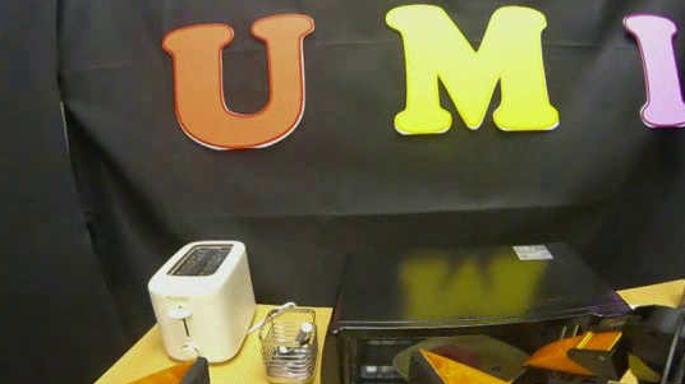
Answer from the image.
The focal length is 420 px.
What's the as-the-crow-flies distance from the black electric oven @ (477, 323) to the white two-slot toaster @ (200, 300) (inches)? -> That's roughly 13.7 in.
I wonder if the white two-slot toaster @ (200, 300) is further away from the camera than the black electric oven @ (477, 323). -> Yes.
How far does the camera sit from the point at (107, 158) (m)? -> The depth is 0.722 m.
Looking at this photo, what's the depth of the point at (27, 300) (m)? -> Somewhere near 0.555 m.
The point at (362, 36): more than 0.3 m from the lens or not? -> Yes.
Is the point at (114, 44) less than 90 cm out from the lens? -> Yes.
